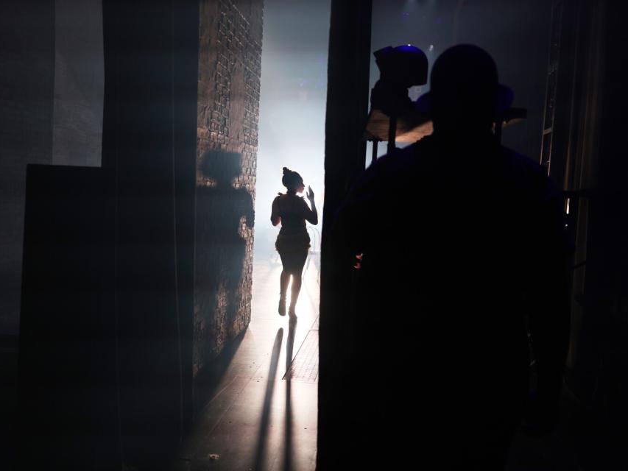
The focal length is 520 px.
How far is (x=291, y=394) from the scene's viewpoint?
415 cm

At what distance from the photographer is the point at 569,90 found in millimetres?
4738

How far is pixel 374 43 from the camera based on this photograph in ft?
41.8

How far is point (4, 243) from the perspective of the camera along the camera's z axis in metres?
7.76

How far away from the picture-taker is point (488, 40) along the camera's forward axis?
8.40m

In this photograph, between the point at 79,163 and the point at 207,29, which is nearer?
the point at 207,29

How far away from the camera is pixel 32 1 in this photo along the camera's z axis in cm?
793

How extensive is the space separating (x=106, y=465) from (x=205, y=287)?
1.64 meters

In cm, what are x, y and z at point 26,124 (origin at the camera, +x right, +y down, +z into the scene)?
(-437, -170, 793)

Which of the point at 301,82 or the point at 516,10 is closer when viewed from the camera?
the point at 516,10

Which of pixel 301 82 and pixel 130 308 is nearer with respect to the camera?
pixel 130 308

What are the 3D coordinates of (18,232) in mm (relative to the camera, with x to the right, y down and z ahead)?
(-4570, -51, 8056)

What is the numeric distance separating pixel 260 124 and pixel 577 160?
57.6 feet

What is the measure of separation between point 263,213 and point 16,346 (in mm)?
16430

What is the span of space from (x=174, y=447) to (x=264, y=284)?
5.59 metres

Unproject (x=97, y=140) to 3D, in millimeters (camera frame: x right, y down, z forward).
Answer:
(-4216, -1856, 10133)

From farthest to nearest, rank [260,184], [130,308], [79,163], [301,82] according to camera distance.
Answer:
[260,184] > [301,82] > [79,163] > [130,308]

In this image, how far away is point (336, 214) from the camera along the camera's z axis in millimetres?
1429

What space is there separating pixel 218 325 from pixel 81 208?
2208 millimetres

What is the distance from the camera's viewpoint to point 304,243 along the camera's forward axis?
5.84m

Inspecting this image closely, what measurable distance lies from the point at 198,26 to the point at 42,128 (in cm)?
589

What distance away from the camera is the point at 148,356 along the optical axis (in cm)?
314

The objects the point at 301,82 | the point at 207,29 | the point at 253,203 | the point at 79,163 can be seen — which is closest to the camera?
the point at 207,29
